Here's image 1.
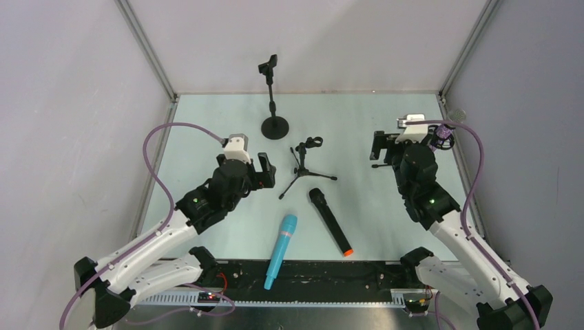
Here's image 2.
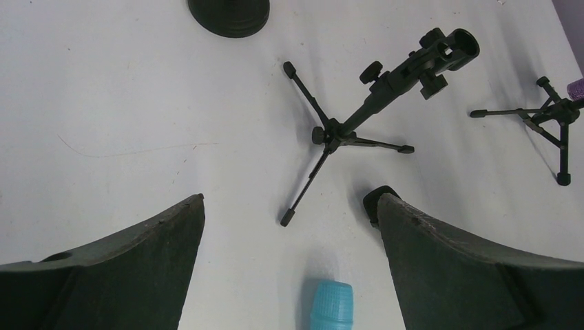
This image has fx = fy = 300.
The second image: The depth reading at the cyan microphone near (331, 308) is 30 cm.
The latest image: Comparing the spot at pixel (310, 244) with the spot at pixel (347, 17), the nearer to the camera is the spot at pixel (310, 244).
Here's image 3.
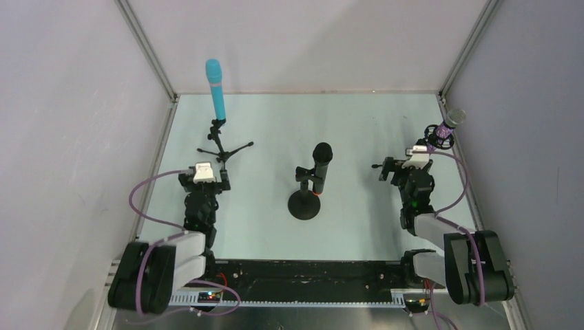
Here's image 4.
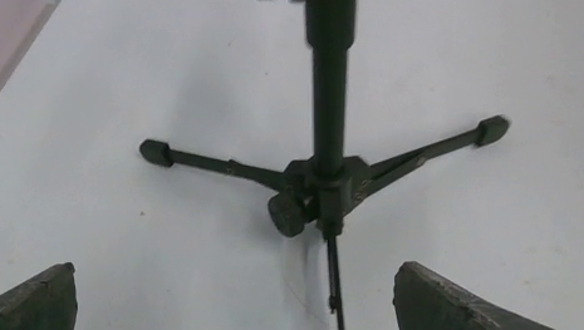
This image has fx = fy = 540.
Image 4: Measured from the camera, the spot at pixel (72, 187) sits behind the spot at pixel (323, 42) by 12 cm.
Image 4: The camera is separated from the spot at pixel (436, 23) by 42 cm.
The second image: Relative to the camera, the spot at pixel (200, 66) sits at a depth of 37 cm.
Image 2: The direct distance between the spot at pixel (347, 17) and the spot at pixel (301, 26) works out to 8 cm.
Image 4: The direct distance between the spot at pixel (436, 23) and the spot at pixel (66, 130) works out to 28 cm.
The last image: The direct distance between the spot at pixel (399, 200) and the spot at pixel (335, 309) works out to 8 cm.
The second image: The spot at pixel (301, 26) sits 43 cm from the camera.
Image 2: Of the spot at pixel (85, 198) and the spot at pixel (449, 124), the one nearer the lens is the spot at pixel (85, 198).
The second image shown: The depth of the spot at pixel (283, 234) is 35 cm.
